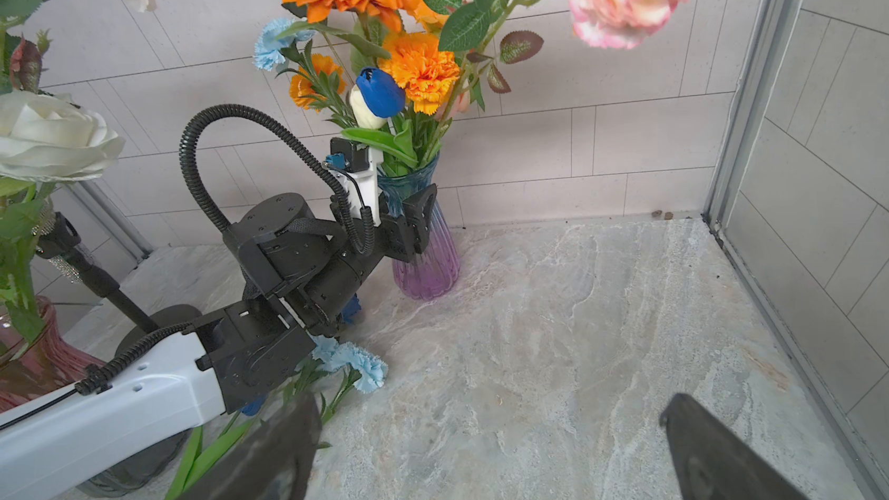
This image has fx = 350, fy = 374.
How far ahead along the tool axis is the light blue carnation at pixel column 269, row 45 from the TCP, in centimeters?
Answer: Approx. 27.1 centimeters.
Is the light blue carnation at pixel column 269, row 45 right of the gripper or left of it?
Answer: The light blue carnation at pixel column 269, row 45? left.
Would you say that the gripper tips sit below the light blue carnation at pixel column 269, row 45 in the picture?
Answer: Yes.
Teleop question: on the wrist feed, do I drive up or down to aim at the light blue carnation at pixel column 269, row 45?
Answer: Move up in the image.
